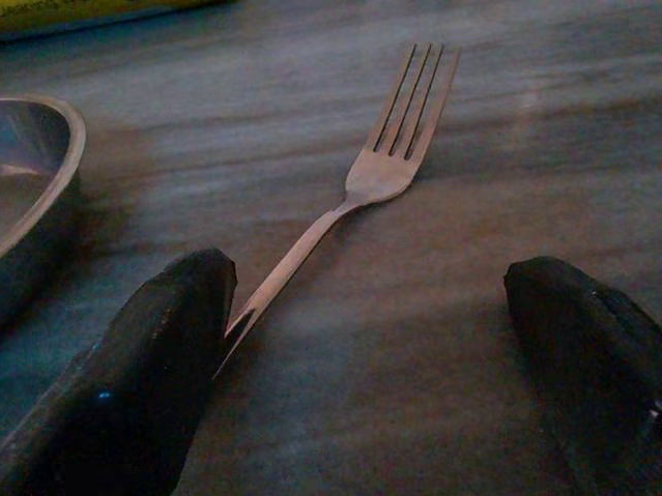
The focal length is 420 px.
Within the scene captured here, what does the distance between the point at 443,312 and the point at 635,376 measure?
0.144ft

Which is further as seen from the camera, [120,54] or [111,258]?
[120,54]

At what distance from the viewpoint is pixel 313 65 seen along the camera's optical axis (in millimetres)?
196

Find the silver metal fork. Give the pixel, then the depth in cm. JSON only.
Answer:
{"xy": [357, 175], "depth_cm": 13.4}

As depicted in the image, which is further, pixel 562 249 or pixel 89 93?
pixel 89 93

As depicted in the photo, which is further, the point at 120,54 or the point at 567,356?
the point at 120,54

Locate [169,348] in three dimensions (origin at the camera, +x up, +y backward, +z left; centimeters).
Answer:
(-1.6, -6.6, 2.6)

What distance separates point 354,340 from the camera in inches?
3.88

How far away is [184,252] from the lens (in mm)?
125

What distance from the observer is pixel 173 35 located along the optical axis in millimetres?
258

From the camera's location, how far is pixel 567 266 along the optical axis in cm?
8.7

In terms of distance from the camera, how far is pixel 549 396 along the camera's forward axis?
8.1cm

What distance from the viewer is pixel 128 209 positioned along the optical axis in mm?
142

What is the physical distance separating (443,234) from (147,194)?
10.2 centimetres

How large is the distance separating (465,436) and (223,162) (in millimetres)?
120

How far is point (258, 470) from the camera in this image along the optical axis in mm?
82

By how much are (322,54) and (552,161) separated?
0.123 meters

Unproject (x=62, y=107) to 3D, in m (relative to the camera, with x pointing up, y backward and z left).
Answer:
(0.047, -0.138, 0.089)
